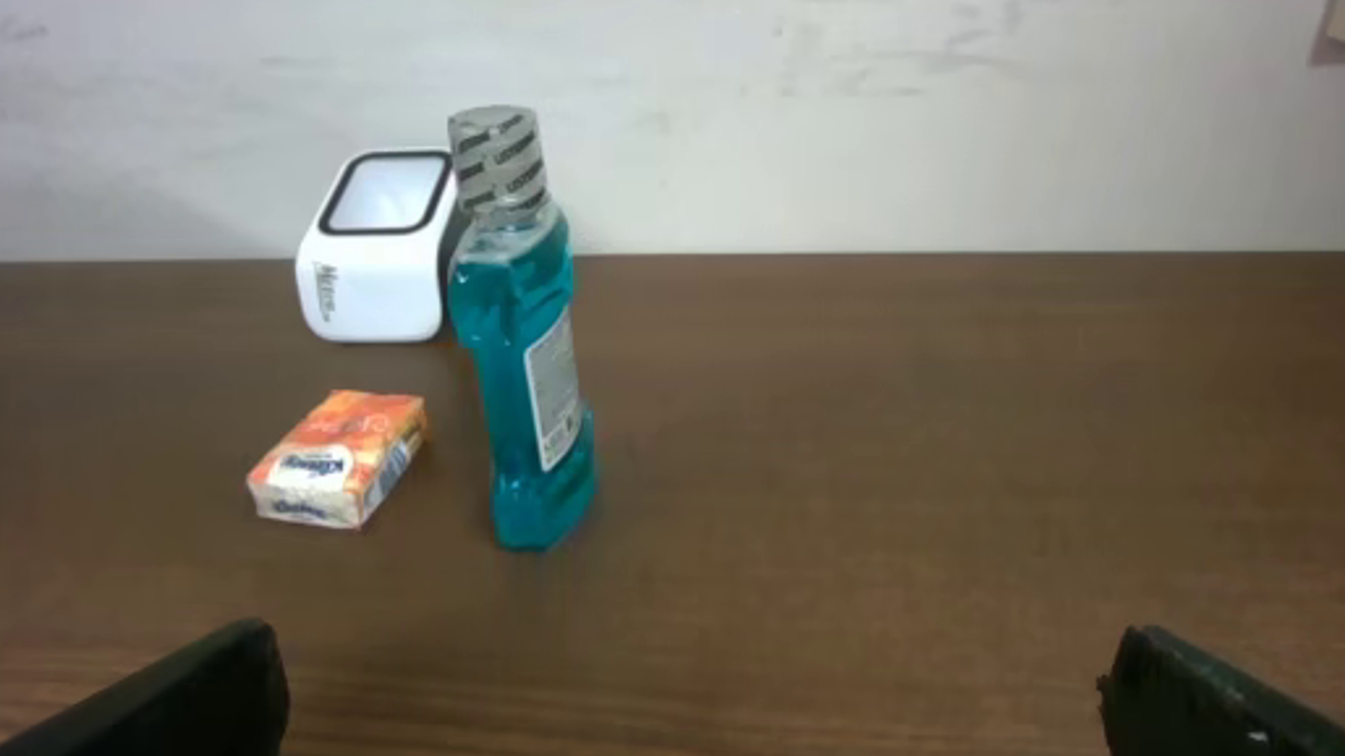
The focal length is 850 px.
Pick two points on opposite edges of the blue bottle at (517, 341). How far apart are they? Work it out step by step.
Physical span: about 17.7 cm
Endpoints: (487, 107), (544, 548)
Apparent span = sqrt((544 - 487)^2 + (548 - 107)^2) = 445 px
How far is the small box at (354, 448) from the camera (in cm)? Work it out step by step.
Physical span: about 7.8 cm
Endpoints: (284, 519), (408, 395)
Apparent span = sqrt((408 - 284)^2 + (519 - 395)^2) = 175 px
Depth = focal length * physical span / apparent span = 850 * 7.8 / 175 = 37.9 cm
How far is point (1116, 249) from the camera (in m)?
0.608
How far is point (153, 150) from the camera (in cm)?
63.8
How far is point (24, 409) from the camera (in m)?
0.487
